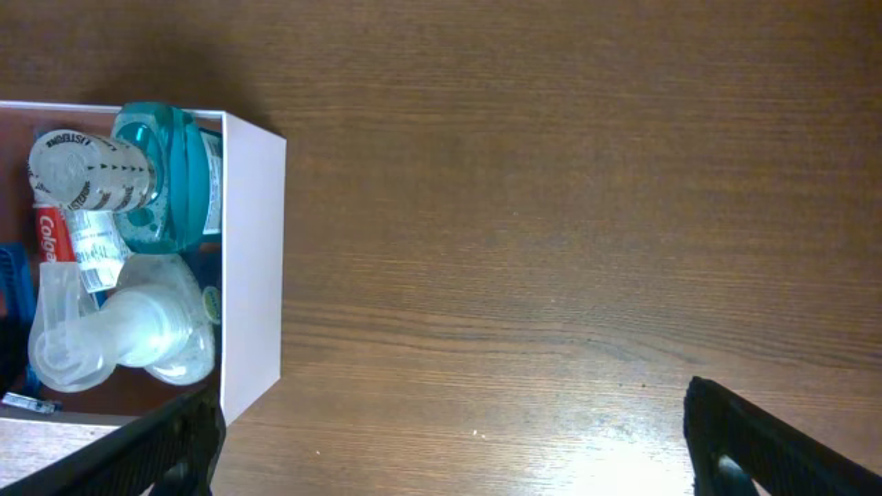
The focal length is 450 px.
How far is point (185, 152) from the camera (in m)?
0.228
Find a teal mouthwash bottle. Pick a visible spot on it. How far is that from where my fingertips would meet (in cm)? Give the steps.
Where the fingertips would meet: pixel (436, 410), depth ≈ 9.5 cm
Teal mouthwash bottle: pixel (142, 172), depth ≈ 20.3 cm
Forward = object depth - fingertip depth = 20.3 - 9.5 = 10.8 cm
Right of the fingertips ≈ -13.5 cm
Down from the fingertips ≈ -6.9 cm
Distance = √(forward² + right² + down²) = √(10.8² + (-13.5)² + (-6.9)²) = 18.6 cm
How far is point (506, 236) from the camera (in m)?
0.344
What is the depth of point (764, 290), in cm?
34.0
